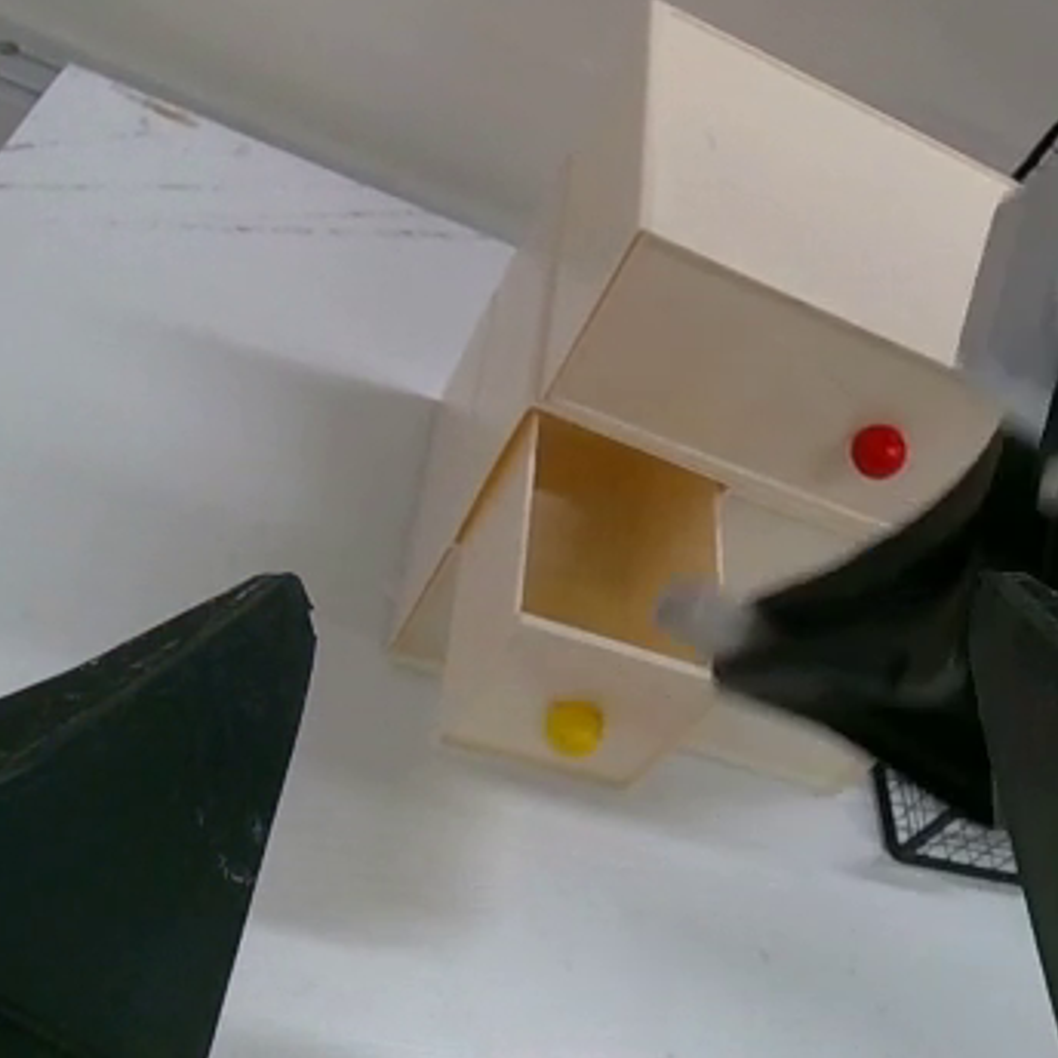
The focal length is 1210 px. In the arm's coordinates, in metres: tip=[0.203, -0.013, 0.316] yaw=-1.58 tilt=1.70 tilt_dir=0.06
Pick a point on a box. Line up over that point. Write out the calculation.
Box: at (764, 238)
Where the gripper would land: below the picture
Offset right in the picture ≈ 0.075 m
Offset up in the picture ≈ 0.240 m
Picture right, in the arm's axes = (cos(yaw), sin(yaw)) = (cos(-1.58), sin(-1.58)) = (-0.009, -1.000)
Picture up, in the arm's axes = (-sin(yaw), cos(yaw)) = (1.000, -0.009)
Move = offset right × picture right + offset up × picture up = 0.075 × (-0.009, -1.000) + 0.240 × (1.000, -0.009) = (0.239, -0.077) m
Goal = tip + move = (0.203, -0.013) + (0.239, -0.077) = (0.442, -0.090) m
Length of the move = √(0.239² + (-0.077)²) = 0.251 m
Lined up already (within 0.02 m)? 0.251 ≥ 0.02, so no
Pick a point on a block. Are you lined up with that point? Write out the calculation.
Block: at (699, 616)
Where the gripper would land: below the picture
Offset right in the picture ≈ 0.066 m
Offset up in the picture ≈ 0.100 m
Picture right, in the arm's axes = (cos(yaw), sin(yaw)) = (cos(-1.58), sin(-1.58)) = (-0.009, -1.000)
Picture up, in the arm's axes = (-sin(yaw), cos(yaw)) = (1.000, -0.009)
Move = offset right × picture right + offset up × picture up = 0.066 × (-0.009, -1.000) + 0.100 × (1.000, -0.009) = (0.099, -0.067) m
Goal = tip + move = (0.203, -0.013) + (0.099, -0.067) = (0.302, -0.080) m
Length of the move = √(0.099² + (-0.067)²) = 0.120 m
Lined up (within 0.02 m)? 0.120 ≥ 0.02, so no
